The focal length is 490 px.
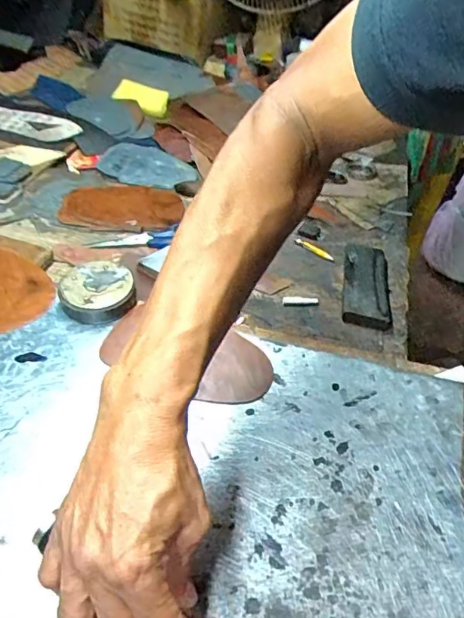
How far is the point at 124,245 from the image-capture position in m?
0.643

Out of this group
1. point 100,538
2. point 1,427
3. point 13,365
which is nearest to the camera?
point 100,538

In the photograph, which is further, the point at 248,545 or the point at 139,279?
the point at 139,279

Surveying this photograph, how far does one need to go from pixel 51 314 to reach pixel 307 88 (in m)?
0.337

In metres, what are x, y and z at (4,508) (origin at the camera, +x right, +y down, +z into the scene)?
(-0.166, 0.146, 0.359)

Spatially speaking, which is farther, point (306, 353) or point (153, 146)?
point (153, 146)

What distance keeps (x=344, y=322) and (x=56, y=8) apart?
101.1cm

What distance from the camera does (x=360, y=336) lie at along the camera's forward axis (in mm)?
548

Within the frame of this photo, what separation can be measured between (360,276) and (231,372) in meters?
0.240

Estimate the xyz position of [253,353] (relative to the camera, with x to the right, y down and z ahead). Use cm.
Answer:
(2.1, 4.4, 47.8)

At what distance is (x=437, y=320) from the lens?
6.283 feet

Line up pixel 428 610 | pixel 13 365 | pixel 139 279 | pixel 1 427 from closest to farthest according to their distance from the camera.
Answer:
1. pixel 428 610
2. pixel 1 427
3. pixel 13 365
4. pixel 139 279

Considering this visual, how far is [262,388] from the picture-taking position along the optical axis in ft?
1.479

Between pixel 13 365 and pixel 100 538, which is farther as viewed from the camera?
pixel 13 365

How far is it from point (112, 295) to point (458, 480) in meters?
0.353

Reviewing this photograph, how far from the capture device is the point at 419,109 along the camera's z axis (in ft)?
0.872

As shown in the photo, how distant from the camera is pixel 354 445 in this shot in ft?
1.337

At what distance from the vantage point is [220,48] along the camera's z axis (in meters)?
1.156

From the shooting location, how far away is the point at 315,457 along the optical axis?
0.400 metres

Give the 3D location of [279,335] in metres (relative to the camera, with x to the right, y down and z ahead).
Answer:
(0.049, 0.027, 0.499)

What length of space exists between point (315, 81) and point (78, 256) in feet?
1.320

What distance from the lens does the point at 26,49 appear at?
44.01 inches

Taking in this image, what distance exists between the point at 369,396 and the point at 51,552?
283 millimetres
